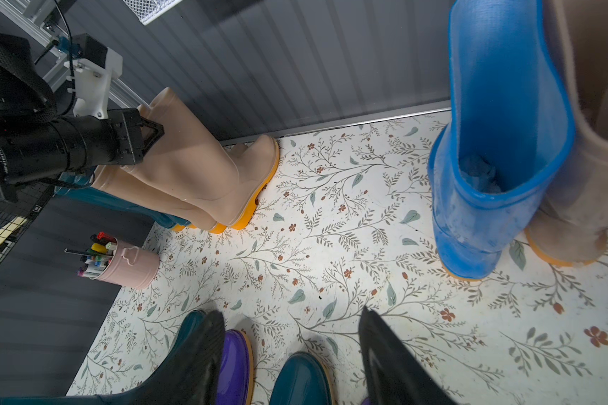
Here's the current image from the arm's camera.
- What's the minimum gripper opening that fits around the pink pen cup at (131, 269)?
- 4.1 inches
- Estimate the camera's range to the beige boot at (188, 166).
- 16.0 inches
